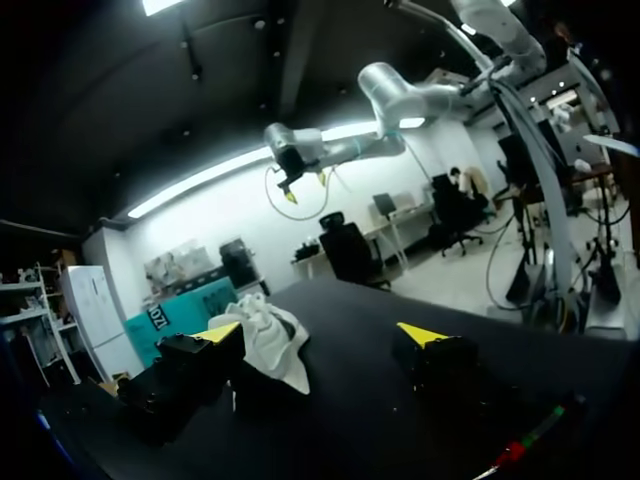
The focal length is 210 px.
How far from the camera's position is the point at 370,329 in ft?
0.93

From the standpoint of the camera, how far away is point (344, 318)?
0.36 metres

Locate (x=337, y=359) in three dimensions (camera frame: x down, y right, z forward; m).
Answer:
(0.143, 0.020, 0.240)

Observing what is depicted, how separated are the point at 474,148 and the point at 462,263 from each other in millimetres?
3419

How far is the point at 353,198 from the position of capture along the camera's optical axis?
350.2cm

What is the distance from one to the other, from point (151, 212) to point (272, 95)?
9.345 feet

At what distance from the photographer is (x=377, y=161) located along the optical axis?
12.038 ft

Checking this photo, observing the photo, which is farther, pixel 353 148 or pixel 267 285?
pixel 267 285

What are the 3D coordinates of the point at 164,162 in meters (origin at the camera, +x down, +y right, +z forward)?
(-1.395, -2.618, 2.592)

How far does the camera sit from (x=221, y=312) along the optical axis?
564mm

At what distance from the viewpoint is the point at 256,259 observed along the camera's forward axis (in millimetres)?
3106

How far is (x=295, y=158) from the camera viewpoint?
0.57 metres

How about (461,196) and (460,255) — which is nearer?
(460,255)

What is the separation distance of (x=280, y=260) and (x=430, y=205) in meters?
2.67

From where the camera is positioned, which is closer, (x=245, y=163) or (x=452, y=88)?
(x=452, y=88)

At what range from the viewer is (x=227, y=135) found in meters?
2.86

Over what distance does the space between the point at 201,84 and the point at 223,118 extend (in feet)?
2.83
